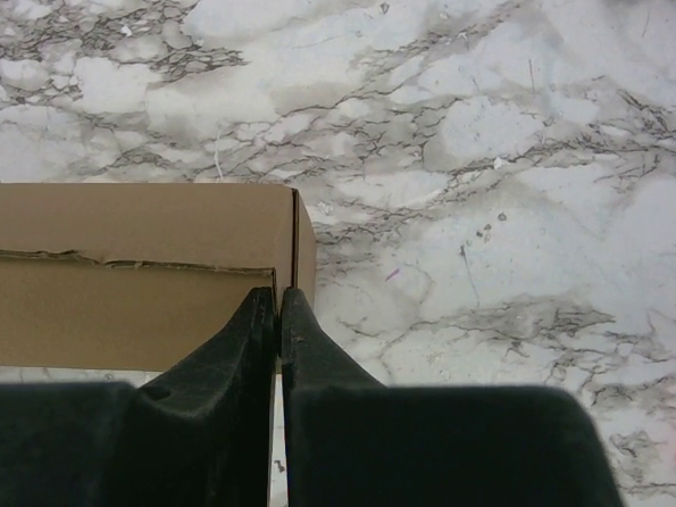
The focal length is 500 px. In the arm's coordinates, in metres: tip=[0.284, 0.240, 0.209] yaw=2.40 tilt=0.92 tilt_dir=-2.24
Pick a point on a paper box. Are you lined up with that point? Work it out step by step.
Paper box: at (41, 268)
Spot straight below the gripper: (318, 277)
Gap right in the image ≈ -0.078 m
Gap up in the image ≈ 0.010 m
Image right, in the arm's axes = (cos(yaw), sin(yaw)) = (cos(2.40), sin(2.40)) = (-0.737, 0.675)
Image up, in the arm's axes = (-sin(yaw), cos(yaw)) = (-0.675, -0.737)
Move = gap right × image right + gap up × image up = -0.078 × (-0.737, 0.675) + 0.010 × (-0.675, -0.737) = (0.051, -0.060) m
New position = tip + move = (0.284, 0.240) + (0.051, -0.060) = (0.335, 0.180) m
Distance to move = √(0.051² + (-0.060)²) = 0.079 m
Lined up (within 0.02 m)? 0.079 ≥ 0.02, so no
